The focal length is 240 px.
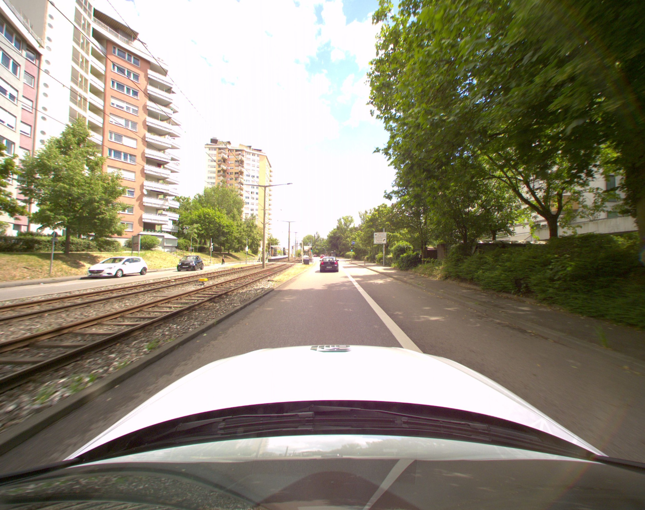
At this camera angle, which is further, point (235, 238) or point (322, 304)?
point (235, 238)

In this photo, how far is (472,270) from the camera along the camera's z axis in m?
10.2

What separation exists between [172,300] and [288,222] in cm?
5156

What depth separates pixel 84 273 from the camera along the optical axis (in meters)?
18.0

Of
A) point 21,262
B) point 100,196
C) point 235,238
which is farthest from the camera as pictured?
point 235,238

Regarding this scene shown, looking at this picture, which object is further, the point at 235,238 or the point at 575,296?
the point at 235,238

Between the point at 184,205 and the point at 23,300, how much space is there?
6363 centimetres

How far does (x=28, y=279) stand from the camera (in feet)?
46.5

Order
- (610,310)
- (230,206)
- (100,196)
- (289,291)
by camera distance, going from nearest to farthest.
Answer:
(610,310)
(289,291)
(100,196)
(230,206)

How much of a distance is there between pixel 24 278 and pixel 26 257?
12.1ft

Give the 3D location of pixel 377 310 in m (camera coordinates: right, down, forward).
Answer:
(1.36, 1.52, 6.50)

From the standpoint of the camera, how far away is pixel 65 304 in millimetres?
7994

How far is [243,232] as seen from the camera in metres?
60.2

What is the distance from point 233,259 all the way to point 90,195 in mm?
35052

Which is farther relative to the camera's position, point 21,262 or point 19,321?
point 21,262

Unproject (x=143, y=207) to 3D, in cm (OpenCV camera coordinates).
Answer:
(-3128, -775, 4109)

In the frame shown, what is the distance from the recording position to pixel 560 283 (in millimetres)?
6428

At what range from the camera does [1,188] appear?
13515 millimetres

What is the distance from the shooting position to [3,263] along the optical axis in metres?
14.8

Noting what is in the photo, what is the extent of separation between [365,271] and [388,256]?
664cm

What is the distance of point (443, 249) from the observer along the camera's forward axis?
16304 millimetres

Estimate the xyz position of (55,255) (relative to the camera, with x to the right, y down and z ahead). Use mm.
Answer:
(-20821, 164, 18473)

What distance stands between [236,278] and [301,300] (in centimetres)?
868
